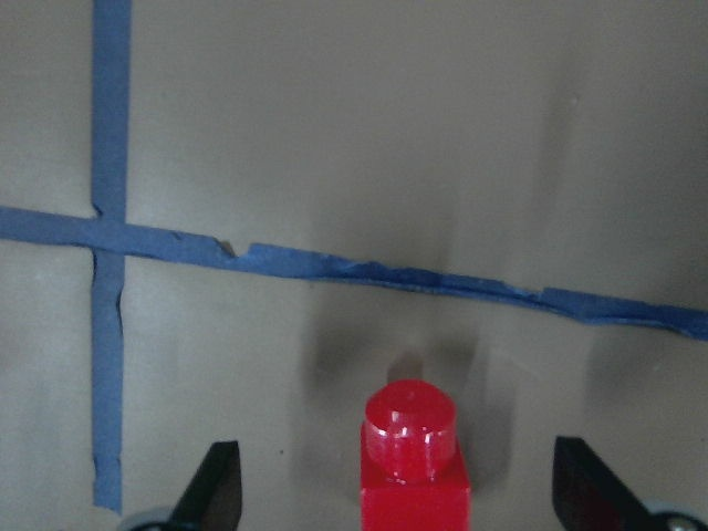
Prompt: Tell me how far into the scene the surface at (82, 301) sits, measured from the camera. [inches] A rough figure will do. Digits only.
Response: 6

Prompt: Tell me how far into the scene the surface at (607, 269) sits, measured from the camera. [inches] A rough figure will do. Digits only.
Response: 6

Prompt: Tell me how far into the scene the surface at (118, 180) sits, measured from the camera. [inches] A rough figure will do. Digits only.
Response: 6

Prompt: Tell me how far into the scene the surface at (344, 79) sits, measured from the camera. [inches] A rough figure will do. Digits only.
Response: 5

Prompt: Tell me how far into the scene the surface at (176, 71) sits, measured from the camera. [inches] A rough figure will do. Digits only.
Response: 5

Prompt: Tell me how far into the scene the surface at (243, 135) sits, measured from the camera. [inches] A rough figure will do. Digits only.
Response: 6

